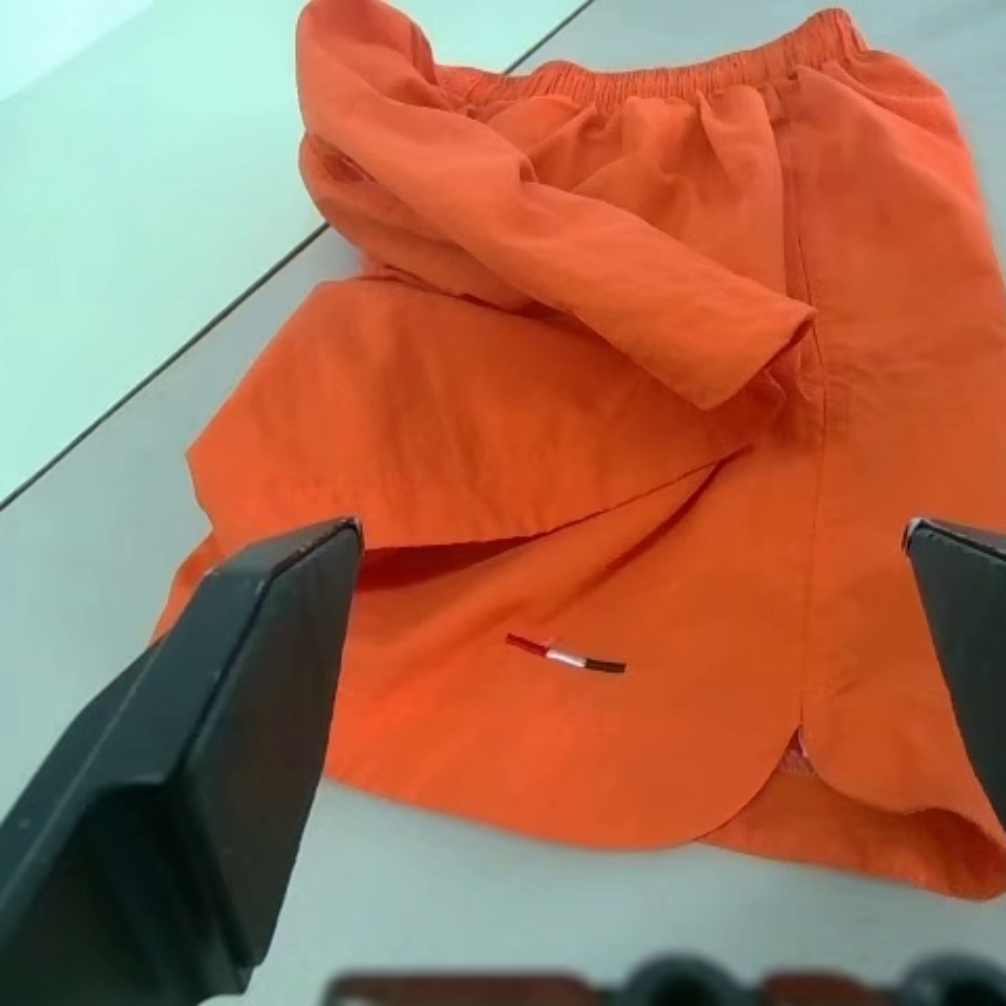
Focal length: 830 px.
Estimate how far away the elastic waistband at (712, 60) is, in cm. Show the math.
True span ≈ 18.1 cm
Opposite edges: (461, 98), (863, 38)
Span in the image = √((863 − 461)² + (98 − 38)²) = 406 px
Distance = focal length × true span ÷ span in the image = 830 × 18.1 ÷ 406 = 37.0 cm
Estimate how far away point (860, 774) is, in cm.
17.9
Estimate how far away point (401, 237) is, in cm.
30.0
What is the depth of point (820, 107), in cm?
33.4
